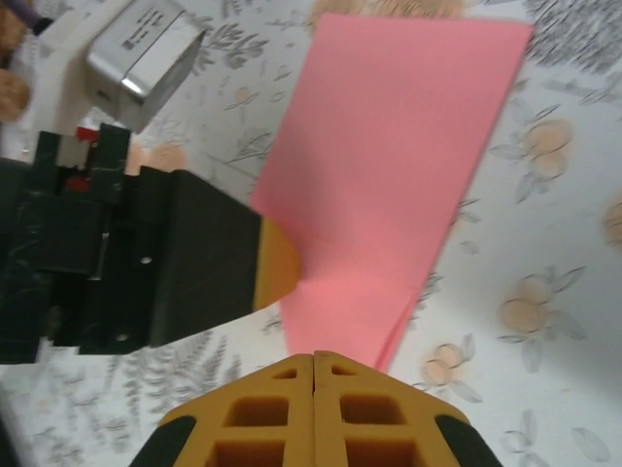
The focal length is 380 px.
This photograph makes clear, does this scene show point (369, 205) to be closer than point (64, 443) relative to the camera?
Yes

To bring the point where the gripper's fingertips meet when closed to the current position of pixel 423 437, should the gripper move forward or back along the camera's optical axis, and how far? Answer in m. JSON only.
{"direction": "back", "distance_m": 0.036}

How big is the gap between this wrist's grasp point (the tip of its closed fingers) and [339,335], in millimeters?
73

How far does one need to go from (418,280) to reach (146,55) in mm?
130

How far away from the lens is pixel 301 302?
178 mm

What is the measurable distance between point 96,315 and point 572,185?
0.159 metres

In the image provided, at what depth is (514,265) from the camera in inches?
5.18

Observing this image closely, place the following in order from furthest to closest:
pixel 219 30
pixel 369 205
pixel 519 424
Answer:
pixel 219 30 → pixel 369 205 → pixel 519 424

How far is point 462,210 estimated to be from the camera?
0.469 feet

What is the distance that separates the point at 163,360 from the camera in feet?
0.746

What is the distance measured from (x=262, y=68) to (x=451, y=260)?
14.2cm

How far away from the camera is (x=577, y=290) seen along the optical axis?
4.77 inches

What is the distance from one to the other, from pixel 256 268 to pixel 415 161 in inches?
2.99

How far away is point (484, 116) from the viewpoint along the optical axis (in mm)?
142

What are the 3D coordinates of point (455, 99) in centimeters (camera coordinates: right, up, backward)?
(5.6, 5.2, -14.8)

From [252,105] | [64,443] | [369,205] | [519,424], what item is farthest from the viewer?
[64,443]

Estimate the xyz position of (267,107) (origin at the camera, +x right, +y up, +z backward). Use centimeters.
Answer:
(-2.3, 6.6, -20.2)

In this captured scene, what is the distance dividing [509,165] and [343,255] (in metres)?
0.073

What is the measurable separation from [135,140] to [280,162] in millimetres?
135

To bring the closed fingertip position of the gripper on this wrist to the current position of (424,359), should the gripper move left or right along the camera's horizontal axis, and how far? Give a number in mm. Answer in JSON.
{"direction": "right", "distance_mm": 42}

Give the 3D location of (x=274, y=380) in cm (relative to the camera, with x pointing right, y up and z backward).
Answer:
(-0.7, -3.0, -7.6)

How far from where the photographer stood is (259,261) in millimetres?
142

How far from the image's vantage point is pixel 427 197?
151mm

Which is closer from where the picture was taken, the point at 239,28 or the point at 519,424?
the point at 519,424

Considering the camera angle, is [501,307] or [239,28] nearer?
[501,307]

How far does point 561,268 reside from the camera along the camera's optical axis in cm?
12.4

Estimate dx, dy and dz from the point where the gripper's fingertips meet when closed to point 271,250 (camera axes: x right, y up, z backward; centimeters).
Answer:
(-1.6, 2.7, -5.3)
